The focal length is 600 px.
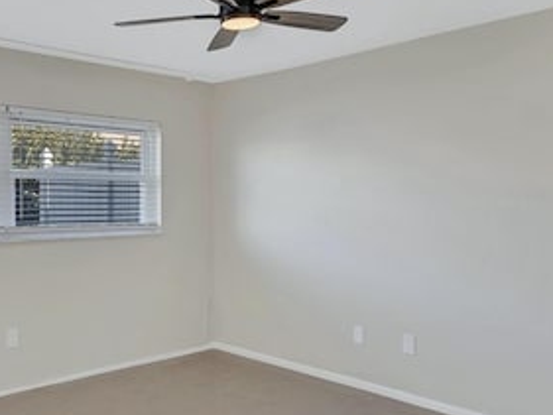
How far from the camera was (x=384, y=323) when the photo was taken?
429cm

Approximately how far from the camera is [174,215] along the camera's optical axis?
5.10 metres

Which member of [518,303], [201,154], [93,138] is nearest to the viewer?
[518,303]

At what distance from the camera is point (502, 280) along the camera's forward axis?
3764 mm

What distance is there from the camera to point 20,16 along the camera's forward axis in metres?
3.30

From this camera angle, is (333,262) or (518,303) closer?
(518,303)

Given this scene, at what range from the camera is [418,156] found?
4123 millimetres

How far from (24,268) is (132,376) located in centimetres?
118

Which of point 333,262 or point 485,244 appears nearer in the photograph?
point 485,244

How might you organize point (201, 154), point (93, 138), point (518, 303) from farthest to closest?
point (201, 154), point (93, 138), point (518, 303)

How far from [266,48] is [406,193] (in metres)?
1.38

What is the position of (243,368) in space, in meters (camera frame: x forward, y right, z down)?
(4.80, -0.29, 1.29)

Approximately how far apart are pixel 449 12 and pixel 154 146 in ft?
8.30

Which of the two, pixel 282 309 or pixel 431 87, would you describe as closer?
pixel 431 87

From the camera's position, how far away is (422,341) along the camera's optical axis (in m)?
4.11

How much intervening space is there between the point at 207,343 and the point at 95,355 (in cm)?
118

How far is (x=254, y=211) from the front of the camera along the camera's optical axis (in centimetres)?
509

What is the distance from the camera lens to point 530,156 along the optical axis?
3.64 meters

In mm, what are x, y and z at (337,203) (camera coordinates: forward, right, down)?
(4551, 429, -30)

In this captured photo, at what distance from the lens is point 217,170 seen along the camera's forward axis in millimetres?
5379

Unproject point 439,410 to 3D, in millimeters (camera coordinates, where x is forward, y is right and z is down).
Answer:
(4010, 1018, 1296)

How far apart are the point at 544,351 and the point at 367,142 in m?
1.72

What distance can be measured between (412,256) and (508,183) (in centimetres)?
78
